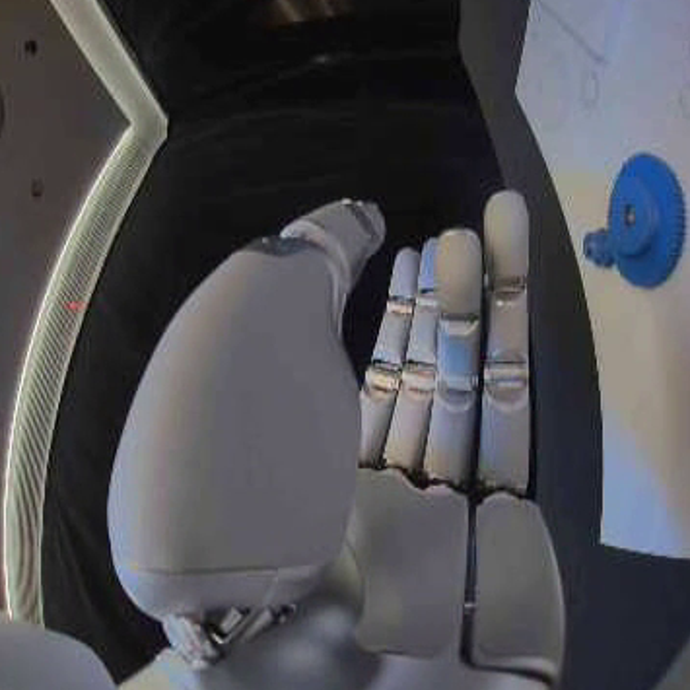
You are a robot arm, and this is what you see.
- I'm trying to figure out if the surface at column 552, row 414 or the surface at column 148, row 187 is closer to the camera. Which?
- The surface at column 552, row 414 is closer.
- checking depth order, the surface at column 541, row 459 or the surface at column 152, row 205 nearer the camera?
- The surface at column 541, row 459.
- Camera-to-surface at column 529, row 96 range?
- Roughly 19.7 cm.
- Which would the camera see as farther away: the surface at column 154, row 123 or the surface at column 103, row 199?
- The surface at column 154, row 123 is deeper.
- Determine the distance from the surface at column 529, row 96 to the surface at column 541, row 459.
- About 32.3 cm apart.
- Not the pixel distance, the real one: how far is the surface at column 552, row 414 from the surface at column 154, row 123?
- About 177.9 cm, straight-line.
